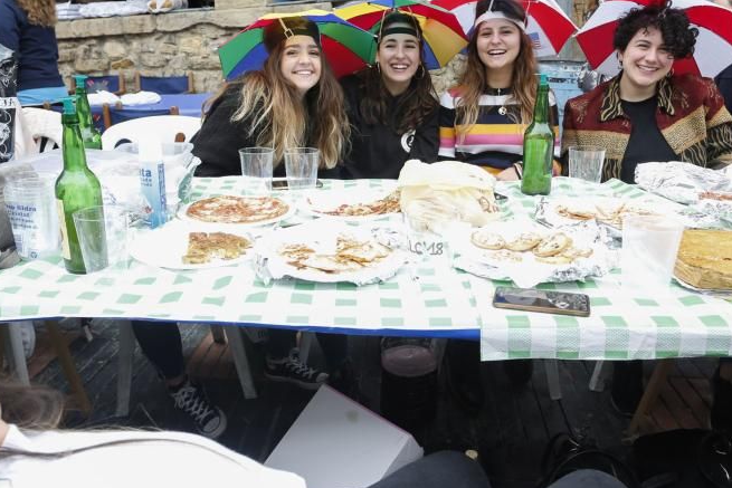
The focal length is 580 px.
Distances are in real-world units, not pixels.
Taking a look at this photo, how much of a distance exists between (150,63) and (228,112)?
5.08m

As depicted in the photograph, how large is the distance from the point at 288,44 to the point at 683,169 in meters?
1.82

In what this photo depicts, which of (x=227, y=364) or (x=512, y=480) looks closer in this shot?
(x=512, y=480)

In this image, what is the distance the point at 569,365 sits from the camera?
119 inches

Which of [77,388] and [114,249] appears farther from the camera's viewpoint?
[77,388]

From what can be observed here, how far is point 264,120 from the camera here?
110 inches

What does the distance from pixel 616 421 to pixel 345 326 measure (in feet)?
5.87

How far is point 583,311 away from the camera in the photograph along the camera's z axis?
4.41ft

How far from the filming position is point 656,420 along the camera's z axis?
2.55m

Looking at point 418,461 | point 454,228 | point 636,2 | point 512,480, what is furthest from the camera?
point 636,2

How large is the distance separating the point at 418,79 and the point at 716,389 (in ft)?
6.68

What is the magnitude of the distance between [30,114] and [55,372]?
4.44 ft

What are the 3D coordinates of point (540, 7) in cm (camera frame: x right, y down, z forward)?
(94, -128, 315)

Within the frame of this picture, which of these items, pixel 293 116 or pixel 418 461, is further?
pixel 293 116

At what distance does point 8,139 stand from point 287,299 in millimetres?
1336

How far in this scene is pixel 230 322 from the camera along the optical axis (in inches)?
54.5

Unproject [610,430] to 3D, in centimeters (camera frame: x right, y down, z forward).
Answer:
(106, 81, 253)

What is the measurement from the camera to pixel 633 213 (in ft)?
5.53

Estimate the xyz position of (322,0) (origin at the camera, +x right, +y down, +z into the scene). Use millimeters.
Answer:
(-506, -2810, 6671)

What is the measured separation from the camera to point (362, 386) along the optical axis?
9.36ft

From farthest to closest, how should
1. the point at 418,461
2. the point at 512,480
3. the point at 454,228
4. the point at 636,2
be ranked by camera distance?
the point at 636,2 > the point at 512,480 > the point at 454,228 > the point at 418,461

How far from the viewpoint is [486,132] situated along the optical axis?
10.1ft

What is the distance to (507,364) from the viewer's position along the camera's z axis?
2.87 m
